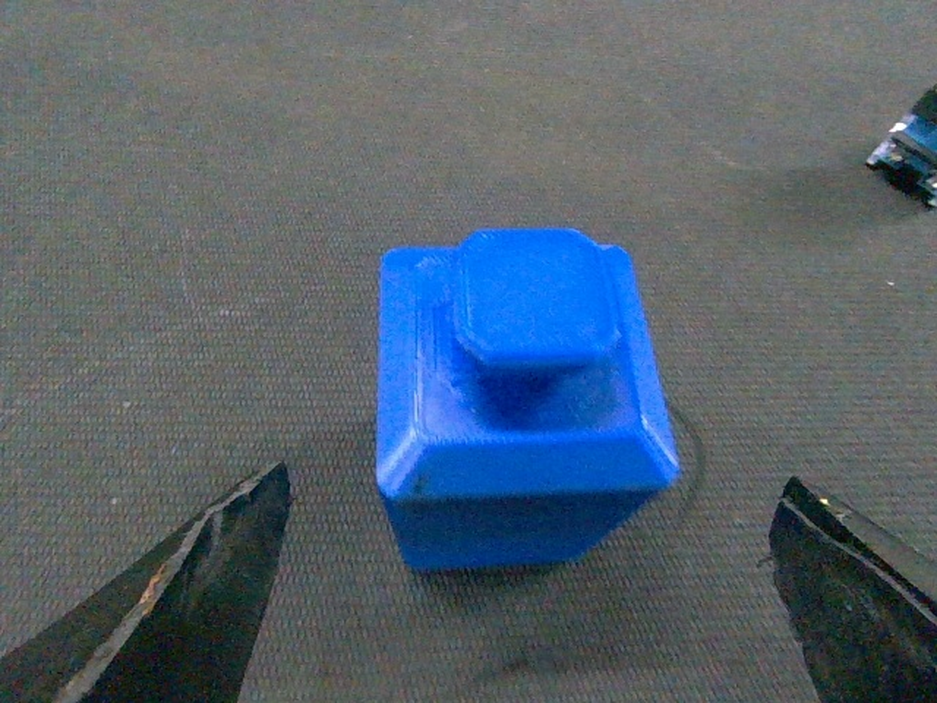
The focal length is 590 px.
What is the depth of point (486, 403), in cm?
9.1
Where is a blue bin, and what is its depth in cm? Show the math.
Position in the image: (524, 438)
Endpoints: (378, 404), (660, 389)
Size in the image = √((660 − 378)² + (404 − 389)²) = 282 px
Physical size ≈ 4.5 cm
Depth = focal length × physical size ÷ size in the image = 590 × 4.5 ÷ 282 = 9.4 cm
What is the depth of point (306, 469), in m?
0.159
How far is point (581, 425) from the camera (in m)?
0.090
